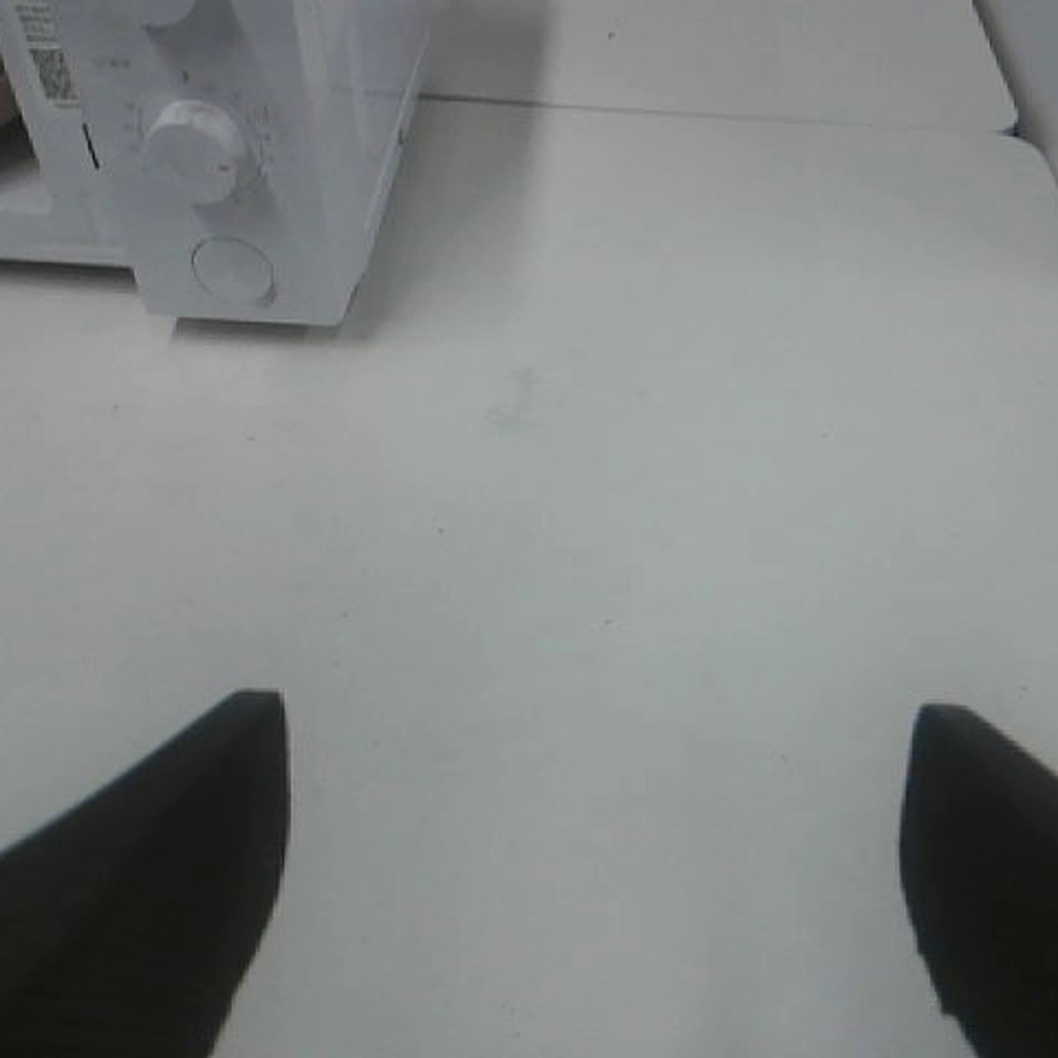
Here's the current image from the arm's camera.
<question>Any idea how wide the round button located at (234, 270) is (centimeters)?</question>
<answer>~3.5 cm.</answer>
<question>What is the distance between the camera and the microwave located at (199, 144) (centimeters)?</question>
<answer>~43.8 cm.</answer>
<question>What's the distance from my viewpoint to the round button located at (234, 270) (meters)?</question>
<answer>~0.499 m.</answer>
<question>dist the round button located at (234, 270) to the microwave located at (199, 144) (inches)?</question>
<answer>~2.8 in.</answer>
